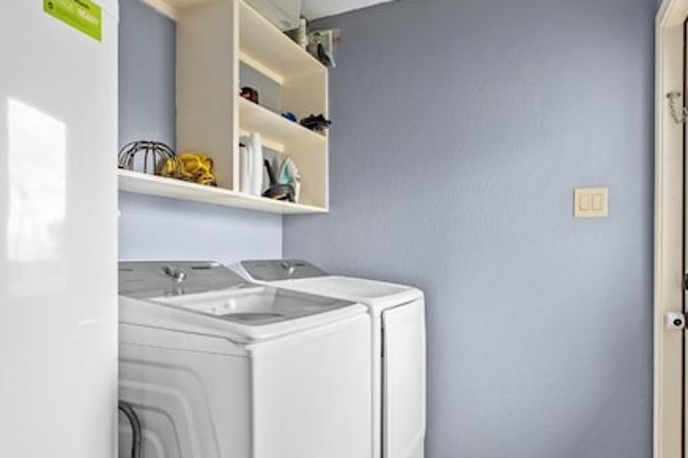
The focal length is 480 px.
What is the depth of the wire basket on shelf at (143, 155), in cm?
174.6
